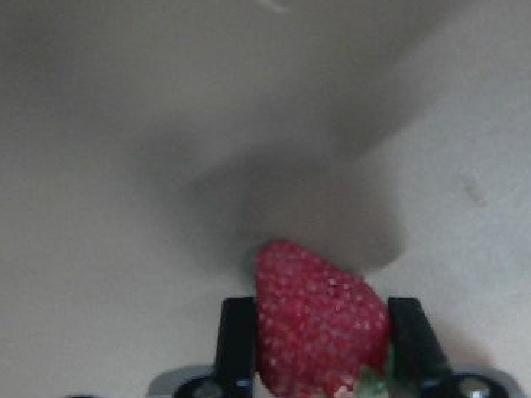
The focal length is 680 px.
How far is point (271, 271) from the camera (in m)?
0.146
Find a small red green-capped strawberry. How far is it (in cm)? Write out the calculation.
Pixel: (319, 314)
Endpoints: (258, 332), (390, 327)
Apparent size = sqrt((390 - 258)**2 + (332 - 327)**2) = 132 px
True size ~ 2.8 cm
Distance from the camera = focal length * true size / apparent size = 680 * 2.8 / 132 = 14.4 cm
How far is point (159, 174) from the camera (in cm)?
13.7
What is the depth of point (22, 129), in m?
0.129
